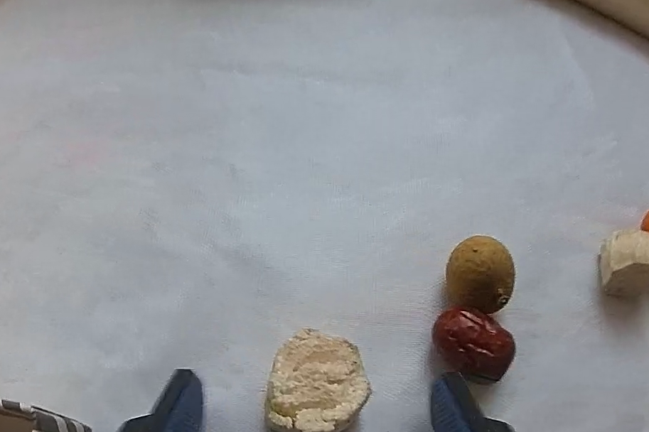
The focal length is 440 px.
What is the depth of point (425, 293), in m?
0.144
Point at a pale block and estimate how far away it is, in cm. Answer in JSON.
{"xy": [630, 261], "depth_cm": 13.1}
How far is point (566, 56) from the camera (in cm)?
21.4
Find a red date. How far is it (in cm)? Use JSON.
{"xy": [472, 341], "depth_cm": 12.1}
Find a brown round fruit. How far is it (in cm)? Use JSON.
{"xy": [479, 263], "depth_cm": 12.7}
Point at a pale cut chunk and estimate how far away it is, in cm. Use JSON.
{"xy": [315, 391], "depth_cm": 11.4}
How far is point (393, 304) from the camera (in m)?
0.141
